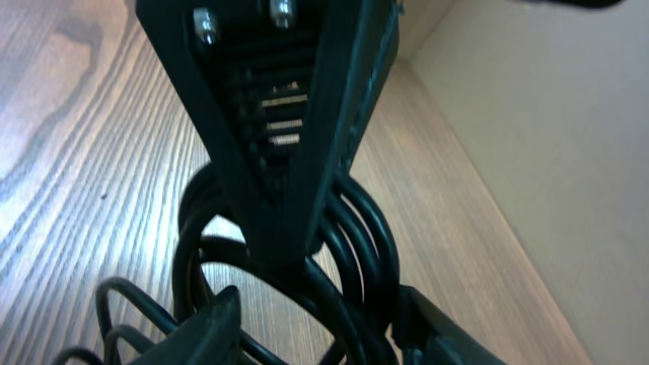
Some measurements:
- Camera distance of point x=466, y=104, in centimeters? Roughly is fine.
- Around 66 cm.
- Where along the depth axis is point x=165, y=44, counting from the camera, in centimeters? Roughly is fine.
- 8 cm from the camera.
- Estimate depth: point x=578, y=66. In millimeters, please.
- 489 mm from the camera.
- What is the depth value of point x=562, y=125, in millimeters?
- Estimated at 497 mm.
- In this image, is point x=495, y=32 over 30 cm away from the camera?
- yes
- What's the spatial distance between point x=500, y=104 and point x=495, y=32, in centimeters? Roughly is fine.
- Close to 15 cm.
